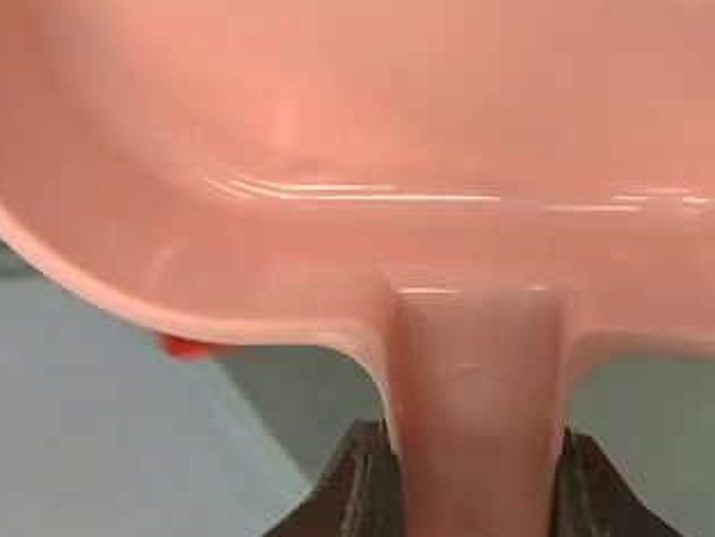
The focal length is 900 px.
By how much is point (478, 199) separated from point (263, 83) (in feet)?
0.11

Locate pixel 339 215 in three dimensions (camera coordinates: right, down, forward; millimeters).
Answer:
(-2, -7, 133)

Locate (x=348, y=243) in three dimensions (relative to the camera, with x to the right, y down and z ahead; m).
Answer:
(-0.001, -0.003, 0.130)

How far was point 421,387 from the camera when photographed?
0.12 m

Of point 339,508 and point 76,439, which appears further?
point 76,439

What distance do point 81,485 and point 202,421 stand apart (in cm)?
12.2

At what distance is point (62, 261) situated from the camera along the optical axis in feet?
0.40

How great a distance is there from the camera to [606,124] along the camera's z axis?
12.2 cm

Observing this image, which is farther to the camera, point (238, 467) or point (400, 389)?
point (238, 467)

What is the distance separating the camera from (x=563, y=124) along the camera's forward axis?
12.3 centimetres

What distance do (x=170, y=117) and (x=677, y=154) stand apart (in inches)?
2.80

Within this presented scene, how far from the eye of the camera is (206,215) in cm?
13.4

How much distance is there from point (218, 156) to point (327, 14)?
0.089 feet

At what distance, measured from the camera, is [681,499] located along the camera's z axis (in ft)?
1.52

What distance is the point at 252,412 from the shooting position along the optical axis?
27.43 inches

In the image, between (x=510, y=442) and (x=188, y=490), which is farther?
(x=188, y=490)

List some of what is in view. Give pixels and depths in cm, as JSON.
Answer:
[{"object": "pink dustpan", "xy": [501, 30], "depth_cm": 11.7}]

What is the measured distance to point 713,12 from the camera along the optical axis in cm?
11.2
